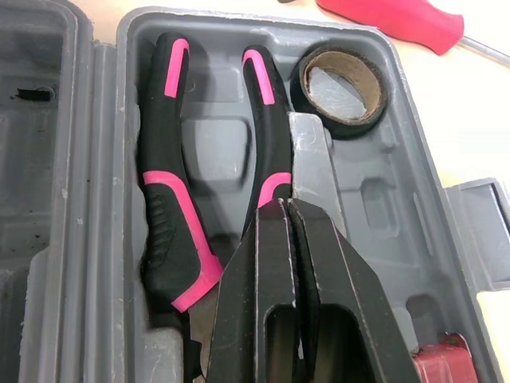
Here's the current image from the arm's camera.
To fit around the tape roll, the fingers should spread 4.0 cm.
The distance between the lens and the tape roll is 13.1 cm.
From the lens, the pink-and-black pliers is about 8.5 cm away.
